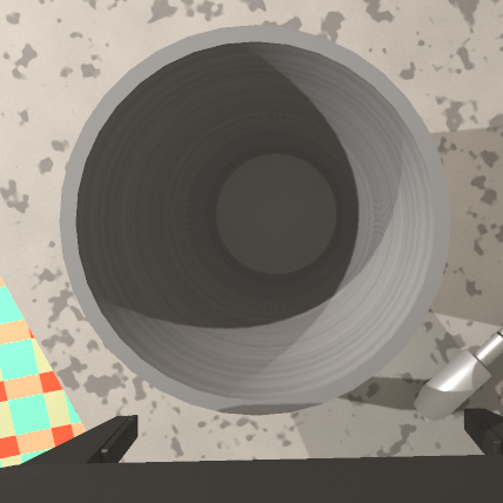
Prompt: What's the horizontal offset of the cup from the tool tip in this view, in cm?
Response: Maybe 1.7 cm to the left.

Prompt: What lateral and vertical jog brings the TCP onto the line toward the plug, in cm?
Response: That's 6.2 cm to the right and 0.3 cm up.

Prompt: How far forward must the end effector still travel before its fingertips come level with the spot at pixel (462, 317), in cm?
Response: About 4.7 cm, forward only.

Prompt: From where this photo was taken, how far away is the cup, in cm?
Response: Roughly 16.8 cm from the viewpoint.

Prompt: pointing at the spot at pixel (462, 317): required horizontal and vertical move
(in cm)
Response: 6.3 cm to the right and 2.0 cm up should do it.

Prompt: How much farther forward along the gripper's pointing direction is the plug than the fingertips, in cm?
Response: Approximately 3.5 cm.

